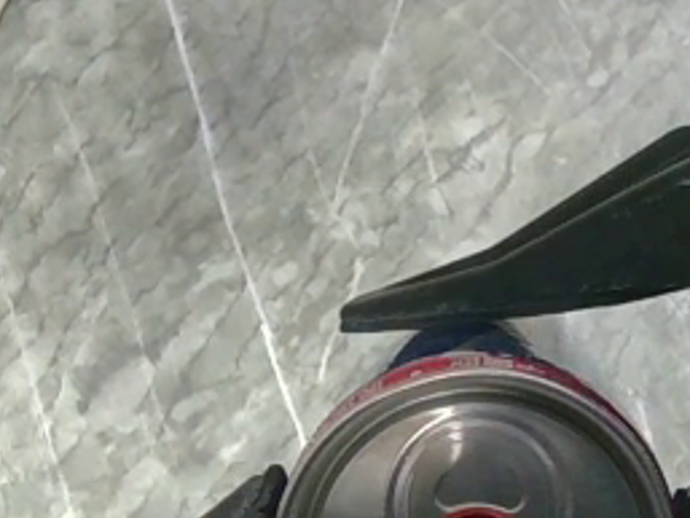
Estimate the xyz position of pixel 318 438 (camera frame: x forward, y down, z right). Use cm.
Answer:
(12.7, 2.2, -0.3)

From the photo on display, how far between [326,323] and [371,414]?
0.250 m

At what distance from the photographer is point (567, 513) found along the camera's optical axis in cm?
12.5

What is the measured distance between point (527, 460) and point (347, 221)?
10.22 inches

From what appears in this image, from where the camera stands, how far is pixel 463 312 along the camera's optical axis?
0.171 meters

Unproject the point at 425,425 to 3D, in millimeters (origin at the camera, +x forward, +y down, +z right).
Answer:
(127, 20, 10)

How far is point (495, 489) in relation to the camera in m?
0.126

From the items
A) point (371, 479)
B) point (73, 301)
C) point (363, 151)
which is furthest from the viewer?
point (363, 151)

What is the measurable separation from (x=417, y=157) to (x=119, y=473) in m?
0.151

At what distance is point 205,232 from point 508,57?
130mm

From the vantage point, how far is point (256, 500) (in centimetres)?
13.6

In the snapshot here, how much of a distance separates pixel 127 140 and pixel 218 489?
0.395 feet

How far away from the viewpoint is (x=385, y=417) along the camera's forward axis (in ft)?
0.416

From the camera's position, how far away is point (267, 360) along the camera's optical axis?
371 mm

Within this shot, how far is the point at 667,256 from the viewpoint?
0.457ft

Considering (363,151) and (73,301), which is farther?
(363,151)

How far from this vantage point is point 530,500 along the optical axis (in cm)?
12.6

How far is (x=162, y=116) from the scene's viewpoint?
37.7cm

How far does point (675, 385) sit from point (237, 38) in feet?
0.673

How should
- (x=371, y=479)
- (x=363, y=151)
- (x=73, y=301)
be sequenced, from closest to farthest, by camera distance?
(x=371, y=479) → (x=73, y=301) → (x=363, y=151)

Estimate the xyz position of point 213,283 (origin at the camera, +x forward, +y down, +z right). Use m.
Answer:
(0.372, 0.009, -0.043)

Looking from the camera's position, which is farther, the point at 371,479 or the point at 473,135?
the point at 473,135

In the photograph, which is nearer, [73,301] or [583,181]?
[73,301]
